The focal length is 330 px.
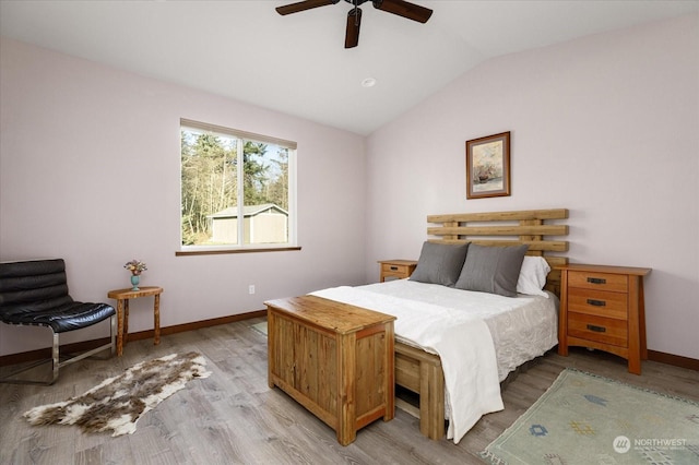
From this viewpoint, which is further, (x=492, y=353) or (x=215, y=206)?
(x=215, y=206)

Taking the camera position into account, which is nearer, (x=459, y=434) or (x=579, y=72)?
(x=459, y=434)

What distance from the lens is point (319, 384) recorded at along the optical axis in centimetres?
186

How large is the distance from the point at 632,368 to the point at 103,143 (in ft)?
16.0

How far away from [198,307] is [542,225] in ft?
12.3

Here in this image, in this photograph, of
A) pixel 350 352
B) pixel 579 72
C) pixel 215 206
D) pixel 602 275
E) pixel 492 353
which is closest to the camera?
pixel 350 352

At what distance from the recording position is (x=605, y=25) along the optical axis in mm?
2857

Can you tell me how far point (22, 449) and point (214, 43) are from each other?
3.15 meters

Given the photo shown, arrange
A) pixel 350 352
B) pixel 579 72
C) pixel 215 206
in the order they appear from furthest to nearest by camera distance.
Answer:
pixel 215 206 → pixel 579 72 → pixel 350 352

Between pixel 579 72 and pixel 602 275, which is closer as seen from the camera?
pixel 602 275

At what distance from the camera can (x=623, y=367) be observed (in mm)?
2602

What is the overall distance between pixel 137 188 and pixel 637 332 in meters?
4.51

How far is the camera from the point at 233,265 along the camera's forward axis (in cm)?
389

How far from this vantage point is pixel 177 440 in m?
1.75

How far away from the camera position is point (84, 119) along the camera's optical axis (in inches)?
117

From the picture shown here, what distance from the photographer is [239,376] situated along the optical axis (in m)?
2.51

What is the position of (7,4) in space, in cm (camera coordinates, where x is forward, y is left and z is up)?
(239, 250, 166)

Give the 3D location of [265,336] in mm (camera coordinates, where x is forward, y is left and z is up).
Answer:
(3391, 866, -1081)

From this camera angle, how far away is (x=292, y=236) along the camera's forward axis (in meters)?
4.52

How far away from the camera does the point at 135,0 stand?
2.50m

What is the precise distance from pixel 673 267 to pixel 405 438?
2613 millimetres

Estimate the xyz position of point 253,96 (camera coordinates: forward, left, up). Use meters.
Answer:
(3.84, 1.12, 1.60)

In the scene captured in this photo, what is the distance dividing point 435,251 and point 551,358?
1409 millimetres
